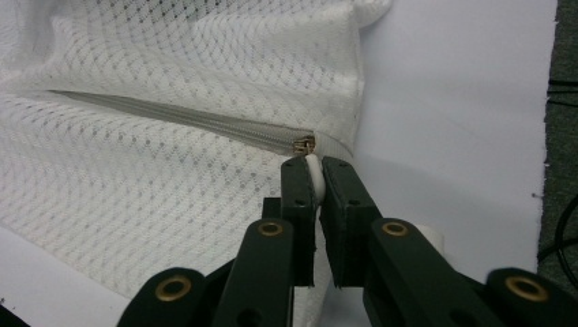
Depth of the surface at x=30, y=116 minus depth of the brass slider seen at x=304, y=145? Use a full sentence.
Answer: The surface at x=30, y=116 is farther from the camera than the brass slider seen at x=304, y=145 by 0.04 meters.
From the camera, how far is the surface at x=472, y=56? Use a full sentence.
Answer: The surface at x=472, y=56 appears at a camera distance of 0.15 meters.
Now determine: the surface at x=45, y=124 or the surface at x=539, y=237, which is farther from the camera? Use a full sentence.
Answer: Checking the surface at x=45, y=124 against the surface at x=539, y=237, the farther from the camera turns out to be the surface at x=45, y=124.
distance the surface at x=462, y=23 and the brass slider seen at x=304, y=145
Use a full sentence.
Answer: A string stretched from the surface at x=462, y=23 to the brass slider seen at x=304, y=145 would measure 0.11 meters.
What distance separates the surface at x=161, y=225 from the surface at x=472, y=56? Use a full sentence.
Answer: The direct distance between the surface at x=161, y=225 and the surface at x=472, y=56 works out to 0.18 meters.
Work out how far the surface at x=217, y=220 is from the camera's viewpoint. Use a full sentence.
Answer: In camera coordinates, the surface at x=217, y=220 has a depth of 0.14 meters.
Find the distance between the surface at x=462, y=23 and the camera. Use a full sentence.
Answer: The picture puts the surface at x=462, y=23 at a depth of 0.16 meters.
